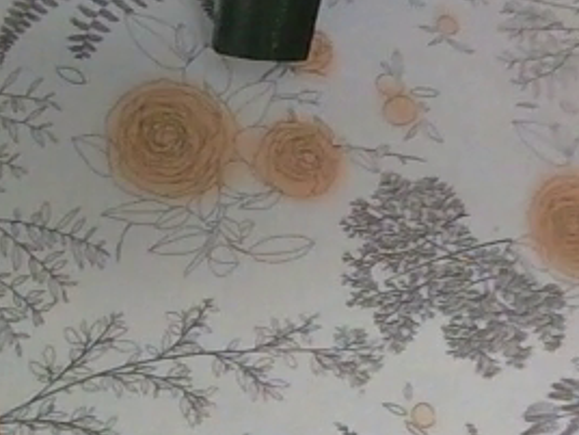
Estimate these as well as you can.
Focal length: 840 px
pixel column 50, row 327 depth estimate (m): 0.25
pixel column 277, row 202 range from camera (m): 0.27
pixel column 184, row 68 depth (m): 0.28
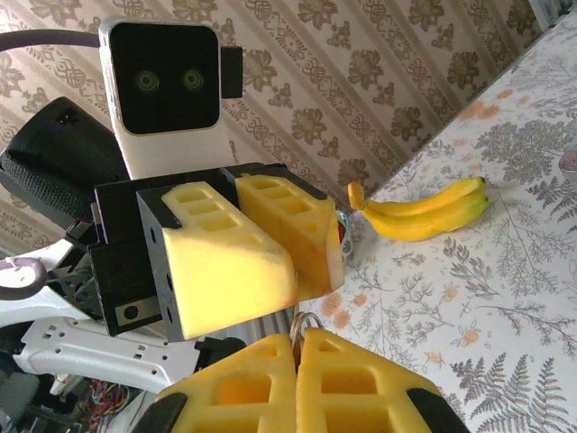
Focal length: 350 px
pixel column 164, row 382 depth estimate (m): 0.39
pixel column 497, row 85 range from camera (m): 0.59
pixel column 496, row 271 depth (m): 0.39
